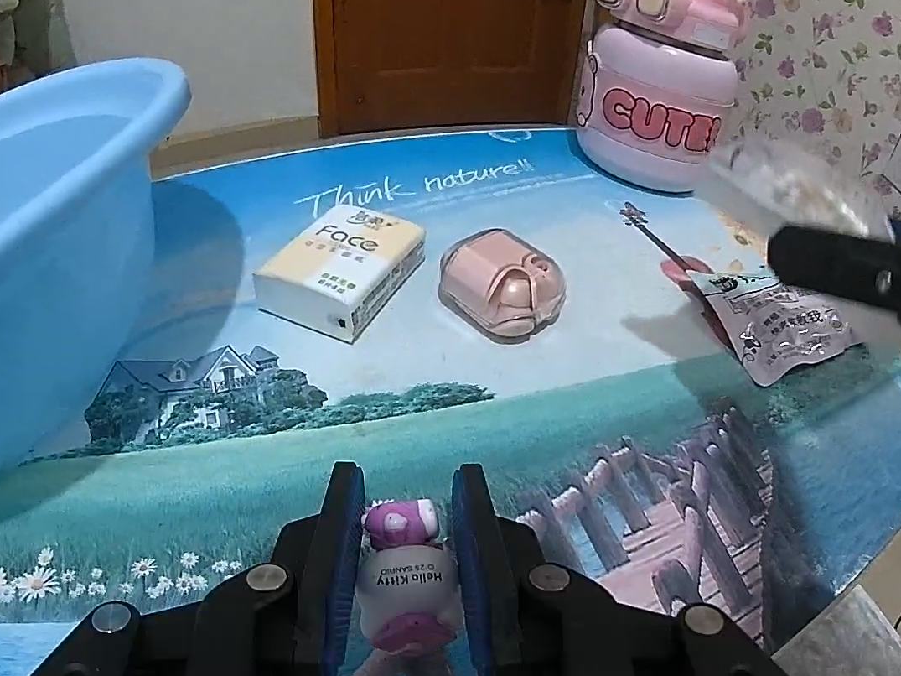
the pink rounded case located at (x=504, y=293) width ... 5.0 cm
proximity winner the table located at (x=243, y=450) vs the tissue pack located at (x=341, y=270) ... the table
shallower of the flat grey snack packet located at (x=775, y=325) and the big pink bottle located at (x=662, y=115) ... the flat grey snack packet
